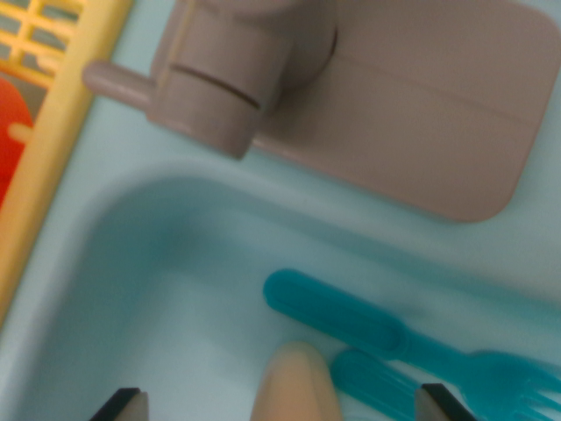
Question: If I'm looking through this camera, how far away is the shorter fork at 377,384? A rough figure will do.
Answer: about 19cm

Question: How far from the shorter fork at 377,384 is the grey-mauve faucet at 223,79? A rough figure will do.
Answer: about 14cm

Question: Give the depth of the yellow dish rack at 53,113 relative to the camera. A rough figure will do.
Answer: about 13cm

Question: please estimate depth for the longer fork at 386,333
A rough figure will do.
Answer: about 19cm

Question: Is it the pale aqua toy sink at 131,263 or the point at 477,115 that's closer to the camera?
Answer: the point at 477,115

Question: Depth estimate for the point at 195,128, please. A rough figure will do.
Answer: about 8cm

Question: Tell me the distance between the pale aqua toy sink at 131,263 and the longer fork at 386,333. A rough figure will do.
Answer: about 9cm

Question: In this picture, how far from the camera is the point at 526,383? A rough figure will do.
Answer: about 18cm

